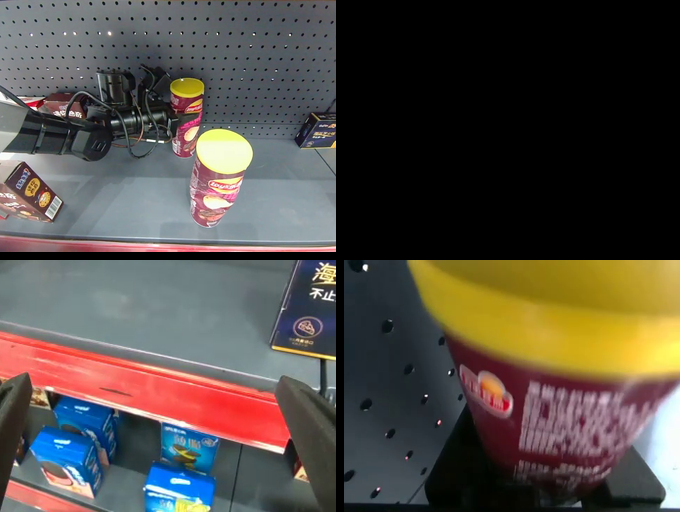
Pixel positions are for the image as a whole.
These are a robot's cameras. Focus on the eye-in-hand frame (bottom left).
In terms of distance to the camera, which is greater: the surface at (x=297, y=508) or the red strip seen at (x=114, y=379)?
The surface at (x=297, y=508) sits farther back.
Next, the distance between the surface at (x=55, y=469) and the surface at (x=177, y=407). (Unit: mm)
Straight line: 385 millimeters.
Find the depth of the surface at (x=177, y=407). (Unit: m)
Approximately 0.242 meters.
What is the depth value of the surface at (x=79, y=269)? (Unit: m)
Maybe 0.324 meters.
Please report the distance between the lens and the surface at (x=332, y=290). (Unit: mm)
Close to 200 millimeters.
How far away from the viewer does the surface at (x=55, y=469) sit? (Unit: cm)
The camera is 54.0 centimeters from the surface at (x=55, y=469).
